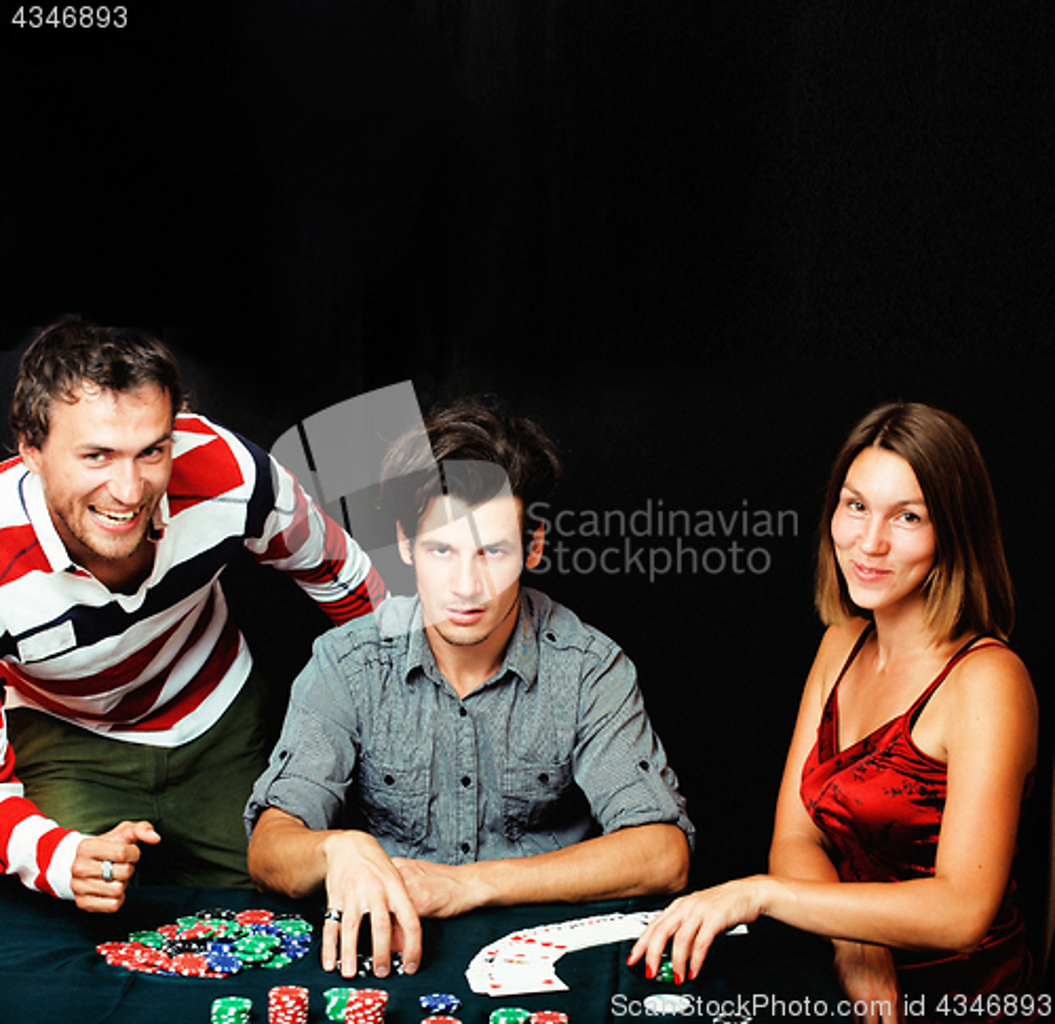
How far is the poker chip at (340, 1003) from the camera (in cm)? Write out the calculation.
Opposite edges: (339, 987), (339, 1021)
Actual size ≈ 4.6 cm
Size in pixels = 1021 - 987 = 34 px
Focal length ≈ 1050 px
Distance = focal length × actual size / size in pixels = 1050 × 4.6 / 34 = 142.1 cm
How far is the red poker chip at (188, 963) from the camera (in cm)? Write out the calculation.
Opposite edges: (168, 969), (213, 973)
Actual size ≈ 6.4 cm
Size in pixels = √((213 - 168)² + (973 - 969)²) = 45 px
Distance = focal length × actual size / size in pixels = 1050 × 6.4 / 45 = 149.3 cm
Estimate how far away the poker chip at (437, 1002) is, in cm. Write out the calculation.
Opposite edges: (419, 1004), (461, 1004)
Actual size ≈ 5.6 cm
Size in pixels = 461 - 419 = 42 px
Distance = focal length × actual size / size in pixels = 1050 × 5.6 / 42 = 140.0 cm
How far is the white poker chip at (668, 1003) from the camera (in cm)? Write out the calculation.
Opposite edges: (643, 1005), (692, 1004)
Actual size ≈ 6.7 cm
Size in pixels = √((692 - 643)² + (1005 - 1004)²) = 49 px
Distance = focal length × actual size / size in pixels = 1050 × 6.7 / 49 = 143.6 cm
